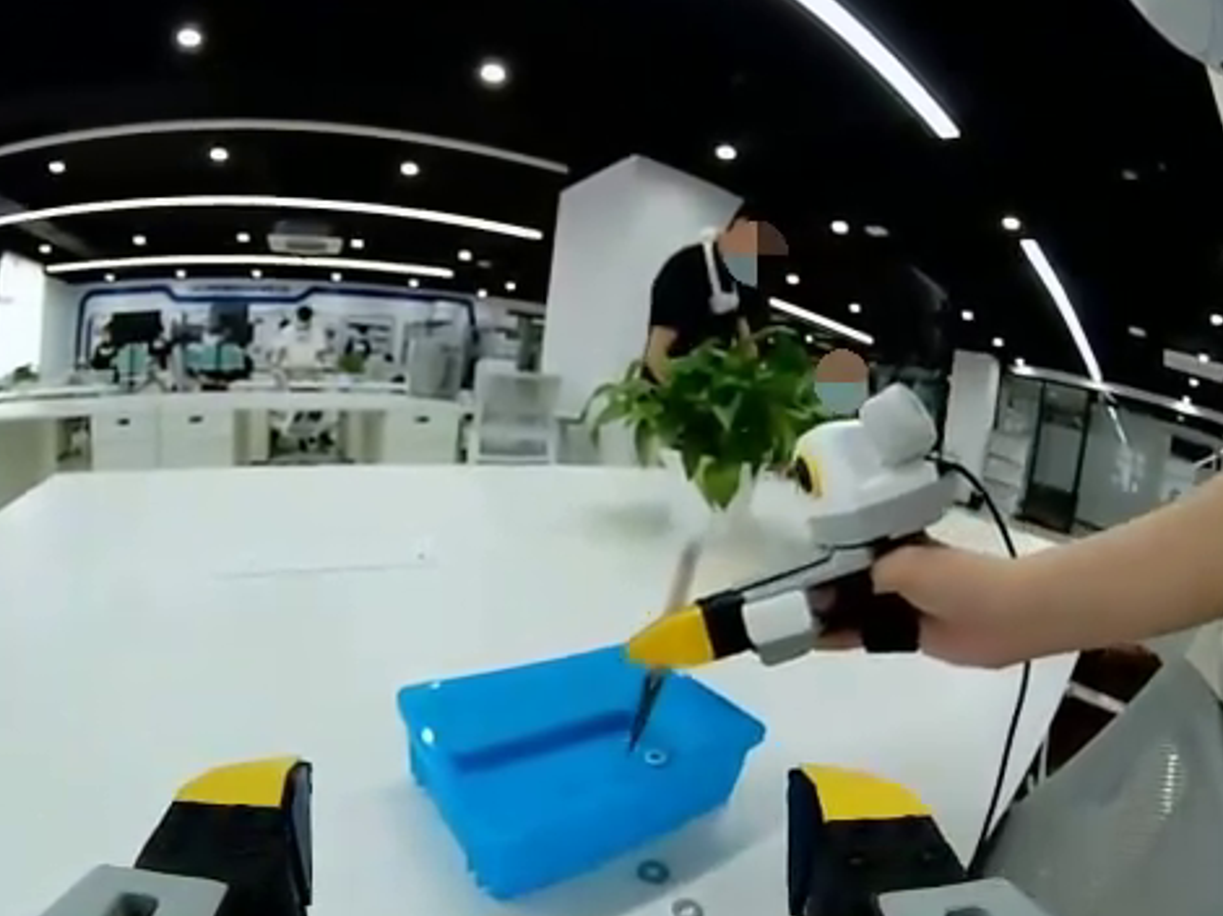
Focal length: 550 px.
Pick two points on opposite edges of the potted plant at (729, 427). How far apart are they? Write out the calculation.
True span ≈ 20.0 cm
Edge pixels: (679, 360), (761, 470)
Span in pixels = sqrt((761 - 679)^2 + (470 - 360)^2) = 137 px
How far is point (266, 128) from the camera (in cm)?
272.6
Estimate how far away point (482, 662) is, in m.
0.414
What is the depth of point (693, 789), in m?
0.248
